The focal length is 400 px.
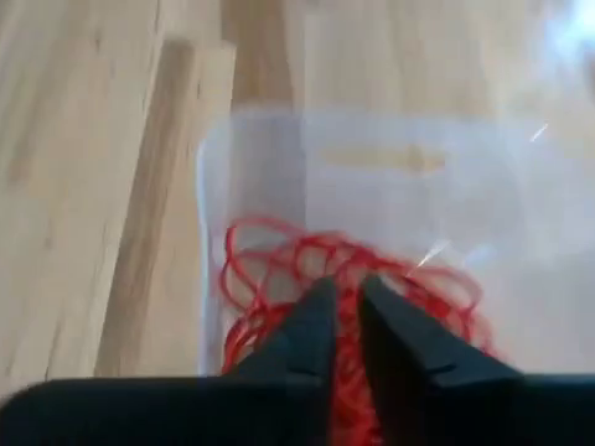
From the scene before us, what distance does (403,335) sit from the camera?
0.233ft

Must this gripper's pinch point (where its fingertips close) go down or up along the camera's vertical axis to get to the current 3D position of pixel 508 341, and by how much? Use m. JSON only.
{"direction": "down", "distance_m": 0.041}

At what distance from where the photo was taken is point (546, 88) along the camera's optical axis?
28.8 centimetres

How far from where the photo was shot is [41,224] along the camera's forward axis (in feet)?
0.619

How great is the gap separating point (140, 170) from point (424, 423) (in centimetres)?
18.6

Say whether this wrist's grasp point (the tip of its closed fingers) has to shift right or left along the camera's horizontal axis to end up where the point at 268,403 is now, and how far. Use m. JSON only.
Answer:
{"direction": "left", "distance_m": 0.018}

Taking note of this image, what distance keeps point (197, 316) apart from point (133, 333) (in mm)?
27

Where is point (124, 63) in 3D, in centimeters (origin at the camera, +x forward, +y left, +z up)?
(23.8, 10.0, 9.3)

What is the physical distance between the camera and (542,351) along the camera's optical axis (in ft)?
0.647

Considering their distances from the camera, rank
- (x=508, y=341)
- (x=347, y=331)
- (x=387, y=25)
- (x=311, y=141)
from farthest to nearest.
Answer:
1. (x=387, y=25)
2. (x=311, y=141)
3. (x=508, y=341)
4. (x=347, y=331)

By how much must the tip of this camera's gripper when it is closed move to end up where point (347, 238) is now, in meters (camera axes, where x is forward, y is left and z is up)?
(0.100, -0.011, 0.011)

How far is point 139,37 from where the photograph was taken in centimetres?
24.9

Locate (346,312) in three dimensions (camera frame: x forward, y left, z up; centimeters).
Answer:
(16.8, -2.1, -3.7)

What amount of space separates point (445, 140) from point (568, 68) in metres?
0.146

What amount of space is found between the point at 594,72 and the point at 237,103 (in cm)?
28.2

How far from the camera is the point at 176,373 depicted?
0.555ft

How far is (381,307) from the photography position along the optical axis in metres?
0.084

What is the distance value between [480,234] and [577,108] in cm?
14.9

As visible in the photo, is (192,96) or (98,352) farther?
(192,96)

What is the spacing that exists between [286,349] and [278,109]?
7.76 inches

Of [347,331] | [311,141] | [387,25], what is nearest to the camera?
[347,331]

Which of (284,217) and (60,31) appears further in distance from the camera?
(60,31)

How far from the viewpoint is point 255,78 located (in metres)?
0.249

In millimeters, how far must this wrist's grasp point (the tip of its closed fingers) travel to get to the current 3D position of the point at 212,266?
100

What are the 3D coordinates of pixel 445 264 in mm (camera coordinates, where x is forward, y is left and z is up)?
(210, -78, -22)

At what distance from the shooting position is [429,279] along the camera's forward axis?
0.202 m

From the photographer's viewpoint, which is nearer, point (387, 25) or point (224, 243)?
point (224, 243)
